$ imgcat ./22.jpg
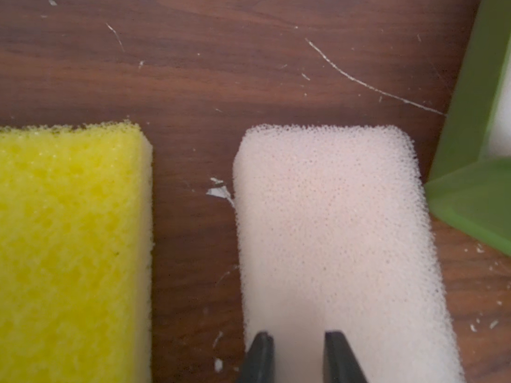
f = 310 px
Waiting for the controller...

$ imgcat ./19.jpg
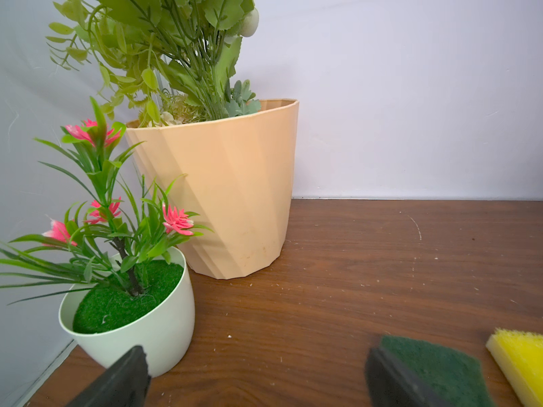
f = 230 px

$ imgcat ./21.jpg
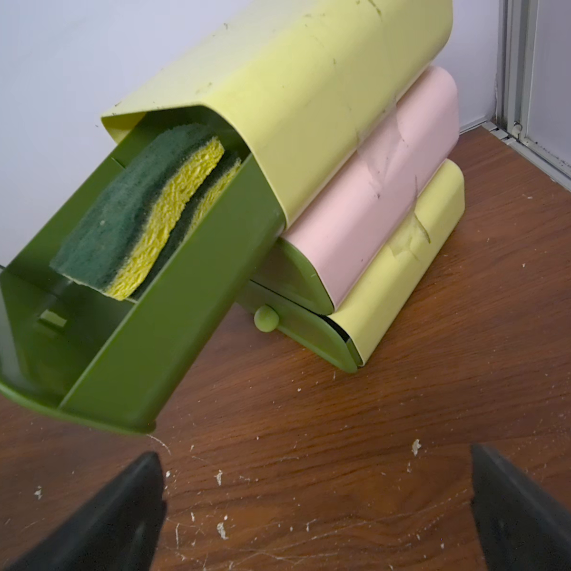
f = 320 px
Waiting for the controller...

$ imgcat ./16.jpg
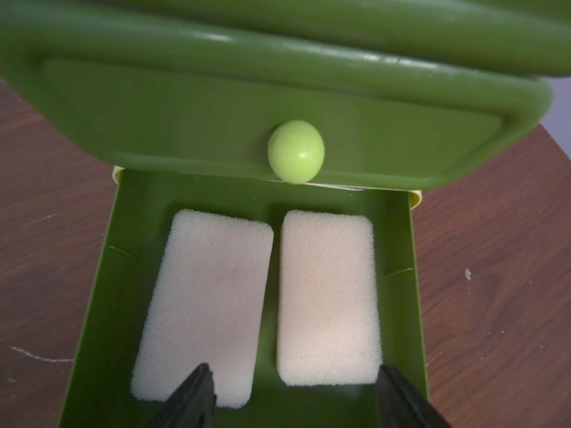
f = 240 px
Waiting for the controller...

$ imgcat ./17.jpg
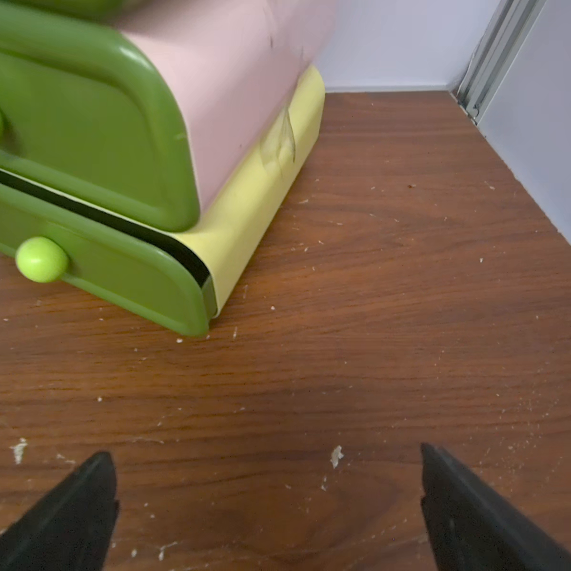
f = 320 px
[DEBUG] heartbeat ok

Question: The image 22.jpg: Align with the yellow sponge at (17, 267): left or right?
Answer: Pretty sure it's left.

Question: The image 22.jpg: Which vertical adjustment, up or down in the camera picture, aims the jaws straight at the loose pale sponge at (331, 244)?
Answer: Up, in its own frame.

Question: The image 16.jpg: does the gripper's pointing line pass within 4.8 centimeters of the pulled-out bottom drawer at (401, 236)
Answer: no

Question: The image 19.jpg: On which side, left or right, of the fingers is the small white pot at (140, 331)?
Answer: Confirmed: left.

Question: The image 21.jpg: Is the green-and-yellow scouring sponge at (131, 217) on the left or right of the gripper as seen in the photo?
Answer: Left!

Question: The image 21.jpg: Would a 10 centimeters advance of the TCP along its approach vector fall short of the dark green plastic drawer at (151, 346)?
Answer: no

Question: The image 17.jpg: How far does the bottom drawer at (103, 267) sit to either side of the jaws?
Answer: Maybe 8.7 centimeters left.

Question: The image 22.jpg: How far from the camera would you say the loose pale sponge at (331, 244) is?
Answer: That's 11.4 centimeters.

